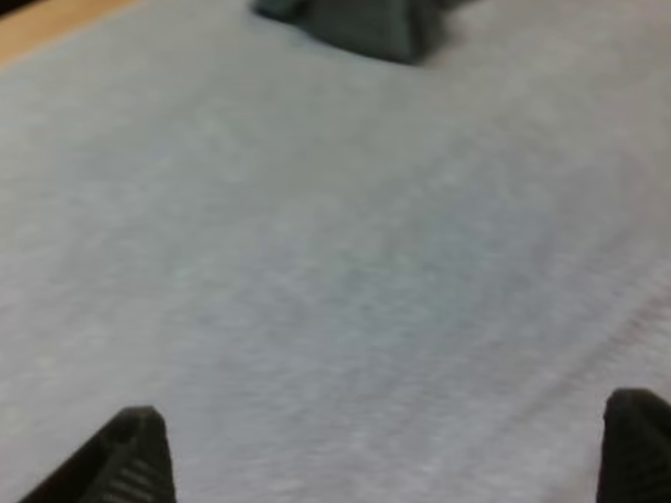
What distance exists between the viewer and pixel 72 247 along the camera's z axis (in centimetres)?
51.2

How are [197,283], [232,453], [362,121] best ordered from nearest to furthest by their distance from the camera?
[232,453] → [197,283] → [362,121]

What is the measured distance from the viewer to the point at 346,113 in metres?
0.581

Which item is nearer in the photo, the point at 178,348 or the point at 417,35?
the point at 178,348

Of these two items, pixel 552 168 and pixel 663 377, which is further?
pixel 552 168

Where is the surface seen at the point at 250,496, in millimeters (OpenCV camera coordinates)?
(-40, 116, 414)

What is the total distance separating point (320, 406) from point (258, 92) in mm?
244

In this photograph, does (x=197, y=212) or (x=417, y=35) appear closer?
(x=197, y=212)

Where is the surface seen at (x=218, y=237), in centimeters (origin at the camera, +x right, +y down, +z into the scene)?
(-6.9, -0.8, 51.5)

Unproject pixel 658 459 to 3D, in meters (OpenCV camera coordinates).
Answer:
(0.033, 0.021, 0.089)

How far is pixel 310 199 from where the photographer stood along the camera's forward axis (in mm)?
533

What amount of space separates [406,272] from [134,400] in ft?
0.537

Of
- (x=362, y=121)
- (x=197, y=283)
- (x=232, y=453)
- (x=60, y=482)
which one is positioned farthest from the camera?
(x=362, y=121)

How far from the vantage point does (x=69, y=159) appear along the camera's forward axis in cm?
55.7

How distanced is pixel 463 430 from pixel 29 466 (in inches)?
8.32

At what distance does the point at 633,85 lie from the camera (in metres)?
0.596

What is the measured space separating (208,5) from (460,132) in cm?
22.4

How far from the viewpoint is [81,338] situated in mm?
472

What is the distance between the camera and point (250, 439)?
0.433 metres

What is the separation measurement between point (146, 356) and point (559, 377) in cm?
21.6

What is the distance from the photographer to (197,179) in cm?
54.4

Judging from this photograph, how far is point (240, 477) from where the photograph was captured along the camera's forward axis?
420 mm

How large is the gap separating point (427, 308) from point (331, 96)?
0.604 feet
